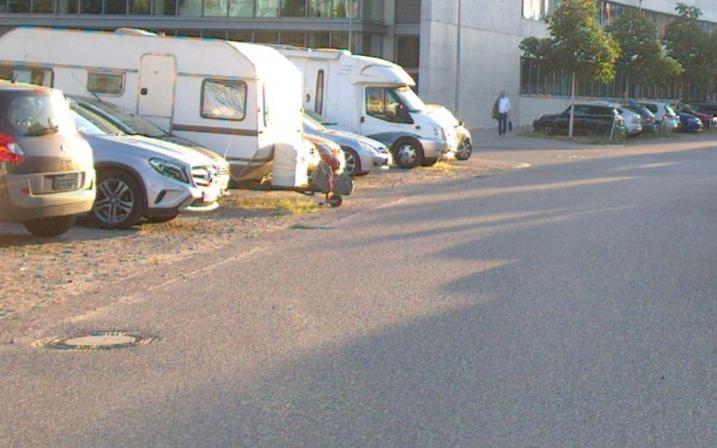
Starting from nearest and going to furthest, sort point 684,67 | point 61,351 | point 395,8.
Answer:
point 61,351
point 395,8
point 684,67

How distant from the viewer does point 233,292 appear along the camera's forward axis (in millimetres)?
12436

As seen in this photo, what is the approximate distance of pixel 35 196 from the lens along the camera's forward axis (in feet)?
49.0

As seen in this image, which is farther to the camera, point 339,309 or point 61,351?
point 339,309

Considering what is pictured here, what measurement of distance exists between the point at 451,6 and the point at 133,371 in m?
51.2

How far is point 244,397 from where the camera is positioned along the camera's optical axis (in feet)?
26.3

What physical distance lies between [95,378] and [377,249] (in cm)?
758

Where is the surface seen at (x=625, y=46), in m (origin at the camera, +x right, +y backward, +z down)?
(12.14, -65.20, -7.69)

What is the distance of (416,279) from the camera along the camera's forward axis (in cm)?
1330

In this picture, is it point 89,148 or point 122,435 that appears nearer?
point 122,435

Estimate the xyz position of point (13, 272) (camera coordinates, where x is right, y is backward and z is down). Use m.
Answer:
(-3.00, -13.32, 0.39)

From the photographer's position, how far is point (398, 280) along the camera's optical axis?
1331 cm

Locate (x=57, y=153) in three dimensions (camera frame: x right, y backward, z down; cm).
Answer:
(-304, -1529, -70)

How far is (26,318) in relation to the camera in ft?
35.3

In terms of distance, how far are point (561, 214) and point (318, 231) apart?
4.41 meters

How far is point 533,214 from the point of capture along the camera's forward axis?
70.7ft

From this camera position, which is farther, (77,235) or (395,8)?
(395,8)

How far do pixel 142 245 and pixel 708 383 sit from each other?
899cm

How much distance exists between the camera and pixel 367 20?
5902 centimetres

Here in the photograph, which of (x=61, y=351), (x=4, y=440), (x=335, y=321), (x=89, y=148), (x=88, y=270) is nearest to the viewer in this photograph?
(x=4, y=440)

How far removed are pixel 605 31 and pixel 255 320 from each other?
2286 inches

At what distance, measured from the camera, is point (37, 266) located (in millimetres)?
13866

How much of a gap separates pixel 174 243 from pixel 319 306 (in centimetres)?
502
